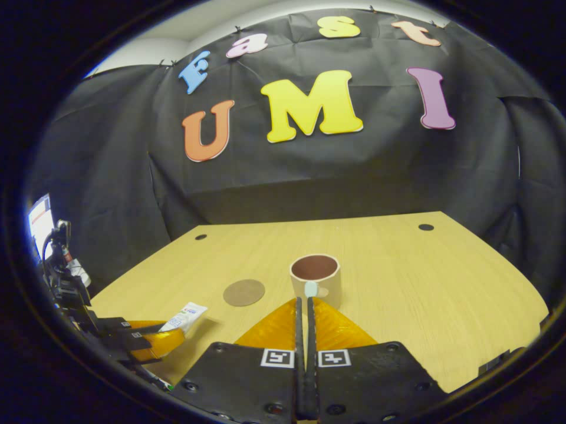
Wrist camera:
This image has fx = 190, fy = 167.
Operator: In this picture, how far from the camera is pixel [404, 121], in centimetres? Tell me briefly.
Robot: Pixel [404, 121] lies at roughly 46.6 centimetres from the camera.
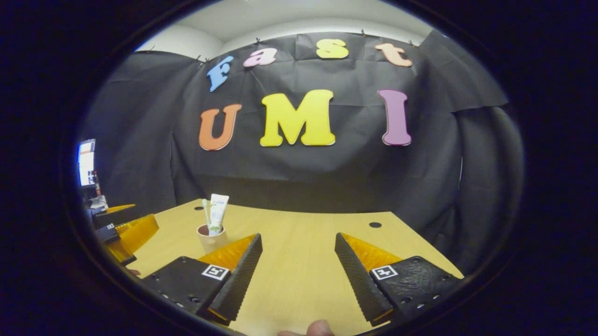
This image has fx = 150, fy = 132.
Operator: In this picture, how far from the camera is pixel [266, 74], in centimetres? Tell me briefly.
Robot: Pixel [266, 74] lies at roughly 68.5 centimetres from the camera.
